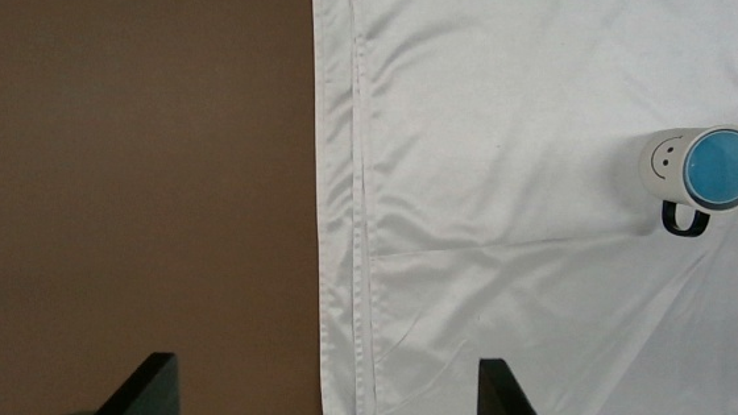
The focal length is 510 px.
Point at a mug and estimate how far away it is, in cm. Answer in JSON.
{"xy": [701, 169], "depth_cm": 53.2}
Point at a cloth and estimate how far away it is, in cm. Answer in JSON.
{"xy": [498, 71], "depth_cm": 59.9}
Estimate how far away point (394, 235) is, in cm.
61.7
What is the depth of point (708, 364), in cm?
64.8
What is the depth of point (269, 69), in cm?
59.3
